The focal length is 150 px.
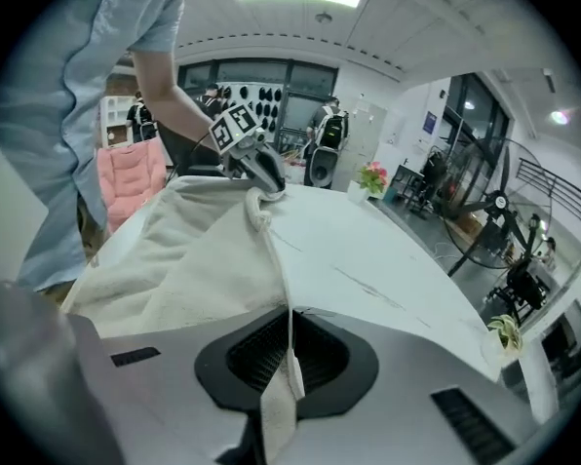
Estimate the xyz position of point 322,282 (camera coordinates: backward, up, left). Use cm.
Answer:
(-19.1, -6.7, -4.3)

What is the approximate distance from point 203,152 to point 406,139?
137.61 inches

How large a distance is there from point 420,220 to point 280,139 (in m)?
3.246

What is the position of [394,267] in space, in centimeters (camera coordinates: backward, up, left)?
(-24.4, -6.7, -19.9)

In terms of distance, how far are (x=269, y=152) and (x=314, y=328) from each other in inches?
13.37

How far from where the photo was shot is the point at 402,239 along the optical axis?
0.350 meters

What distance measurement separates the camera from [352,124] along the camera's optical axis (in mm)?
1995

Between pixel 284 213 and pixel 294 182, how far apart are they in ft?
8.421

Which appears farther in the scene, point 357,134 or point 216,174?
point 357,134

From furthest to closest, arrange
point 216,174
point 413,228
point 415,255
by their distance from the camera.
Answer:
1. point 413,228
2. point 216,174
3. point 415,255

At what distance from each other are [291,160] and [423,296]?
9.821 feet

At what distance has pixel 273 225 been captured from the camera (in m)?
0.279

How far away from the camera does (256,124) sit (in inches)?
10.37

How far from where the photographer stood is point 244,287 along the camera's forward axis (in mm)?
151

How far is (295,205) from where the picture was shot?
14.83 inches

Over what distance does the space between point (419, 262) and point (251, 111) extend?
1.633 feet

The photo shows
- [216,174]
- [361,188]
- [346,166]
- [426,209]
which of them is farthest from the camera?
[426,209]

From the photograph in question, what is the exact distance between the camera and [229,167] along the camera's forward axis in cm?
29.8

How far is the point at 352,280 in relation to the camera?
20.2 cm

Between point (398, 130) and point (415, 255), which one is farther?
point (398, 130)

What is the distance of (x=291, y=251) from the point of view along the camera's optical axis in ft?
0.757

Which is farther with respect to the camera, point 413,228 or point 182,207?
point 413,228

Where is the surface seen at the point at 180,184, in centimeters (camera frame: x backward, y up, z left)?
(-33.8, 13.1, 29.8)
